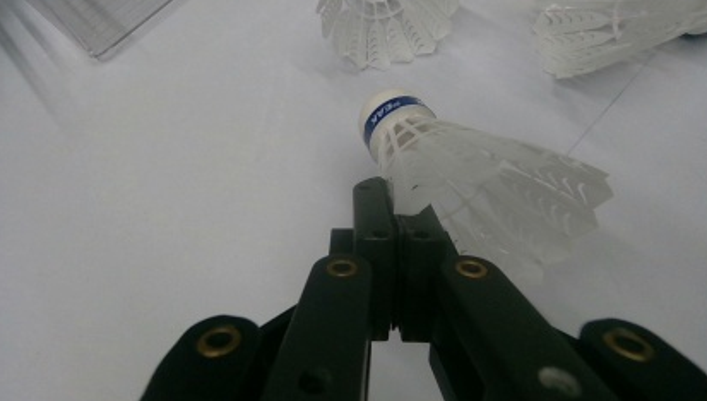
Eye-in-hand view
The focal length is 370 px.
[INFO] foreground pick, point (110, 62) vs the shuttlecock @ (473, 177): The shuttlecock @ (473, 177)
